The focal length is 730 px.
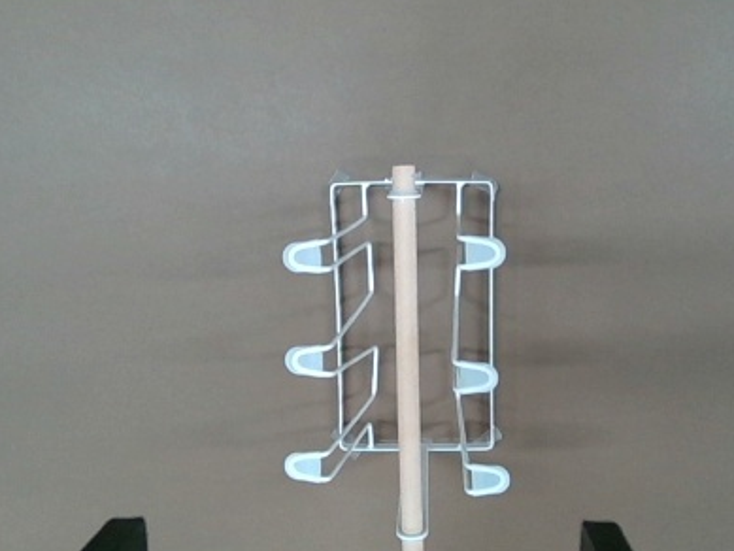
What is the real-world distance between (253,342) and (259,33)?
0.836 ft

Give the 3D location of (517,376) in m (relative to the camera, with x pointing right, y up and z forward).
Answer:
(0.129, -0.086, 0.615)

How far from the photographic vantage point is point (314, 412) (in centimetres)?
63.8

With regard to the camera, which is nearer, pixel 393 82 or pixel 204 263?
pixel 393 82

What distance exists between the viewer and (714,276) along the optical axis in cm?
58.7

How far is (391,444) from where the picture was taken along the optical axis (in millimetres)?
629

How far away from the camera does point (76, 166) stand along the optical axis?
62.4 cm

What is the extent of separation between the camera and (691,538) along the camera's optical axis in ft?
2.042

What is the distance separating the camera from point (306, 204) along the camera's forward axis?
61.1 centimetres

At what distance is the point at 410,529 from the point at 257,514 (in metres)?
0.243

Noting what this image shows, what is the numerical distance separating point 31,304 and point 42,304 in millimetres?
10

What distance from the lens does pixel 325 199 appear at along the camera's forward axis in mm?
609

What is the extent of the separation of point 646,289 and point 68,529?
556 millimetres

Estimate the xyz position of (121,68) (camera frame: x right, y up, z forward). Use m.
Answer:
(-0.199, 0.168, 0.609)

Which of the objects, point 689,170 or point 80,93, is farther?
point 80,93

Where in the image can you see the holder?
(400, 368)

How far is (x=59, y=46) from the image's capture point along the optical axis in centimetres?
61.1
